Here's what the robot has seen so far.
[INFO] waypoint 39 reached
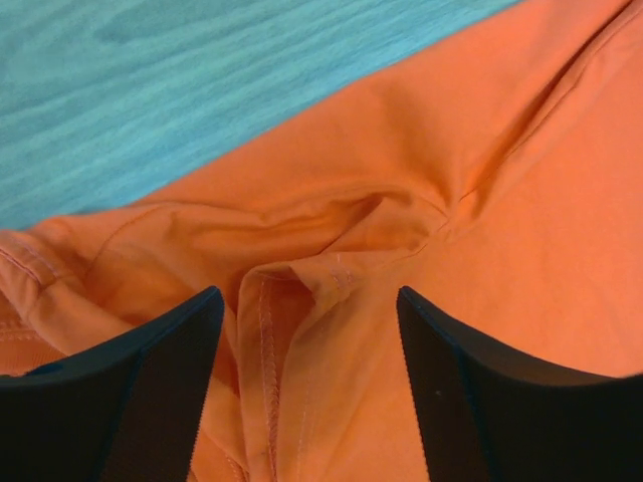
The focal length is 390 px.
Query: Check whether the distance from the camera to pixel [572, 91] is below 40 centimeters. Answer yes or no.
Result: yes
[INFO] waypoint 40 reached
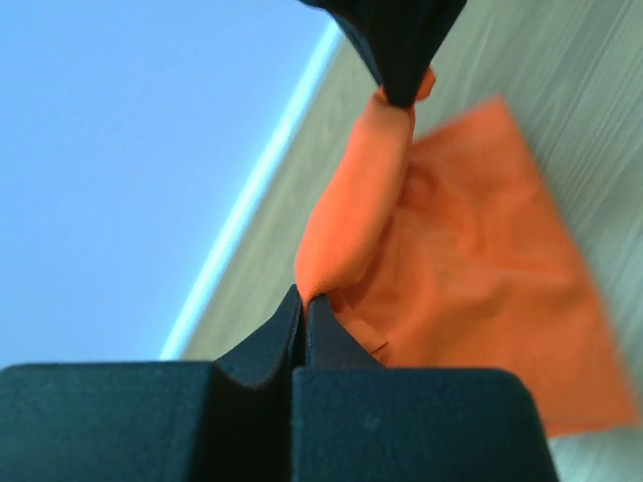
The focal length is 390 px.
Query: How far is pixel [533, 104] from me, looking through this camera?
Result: 32.6 centimeters
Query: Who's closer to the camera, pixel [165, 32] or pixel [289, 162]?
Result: pixel [165, 32]
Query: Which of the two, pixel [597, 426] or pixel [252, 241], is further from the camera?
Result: pixel [252, 241]
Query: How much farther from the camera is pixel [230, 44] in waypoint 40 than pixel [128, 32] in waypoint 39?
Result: 31.1 centimeters
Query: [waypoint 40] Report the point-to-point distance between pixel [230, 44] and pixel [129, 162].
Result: 19.1 centimeters
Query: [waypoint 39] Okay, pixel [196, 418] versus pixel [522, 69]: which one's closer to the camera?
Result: pixel [196, 418]
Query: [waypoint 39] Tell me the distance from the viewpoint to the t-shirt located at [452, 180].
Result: 19.4 centimeters
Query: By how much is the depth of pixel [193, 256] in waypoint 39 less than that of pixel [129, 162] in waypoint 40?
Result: 29.0 centimeters
